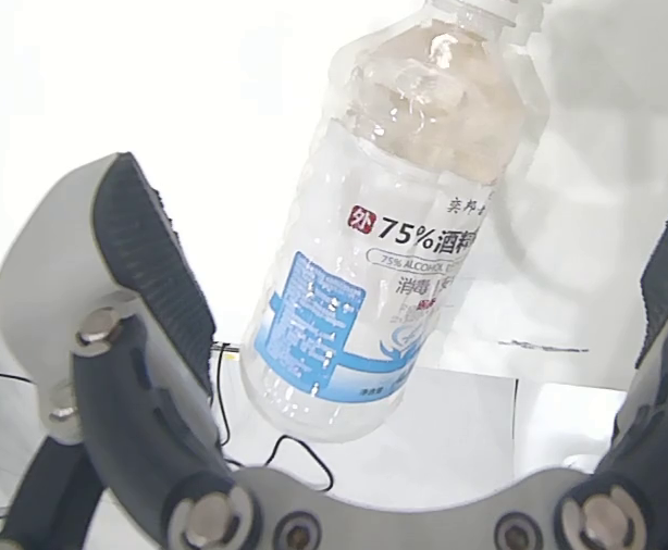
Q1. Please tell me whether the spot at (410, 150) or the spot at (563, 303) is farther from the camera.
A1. The spot at (563, 303) is deeper.

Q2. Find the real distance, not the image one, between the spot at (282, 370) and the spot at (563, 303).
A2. They're about 0.112 m apart.

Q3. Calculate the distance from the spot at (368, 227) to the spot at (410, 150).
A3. It's about 0.025 m.

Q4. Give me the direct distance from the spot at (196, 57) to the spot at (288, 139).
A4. About 0.054 m apart.

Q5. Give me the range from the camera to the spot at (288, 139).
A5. Roughly 0.221 m.

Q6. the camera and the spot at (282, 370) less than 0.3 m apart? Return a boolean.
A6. true

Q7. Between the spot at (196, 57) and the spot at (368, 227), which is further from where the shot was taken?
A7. the spot at (196, 57)

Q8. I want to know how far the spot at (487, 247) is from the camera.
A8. 0.208 m or so.

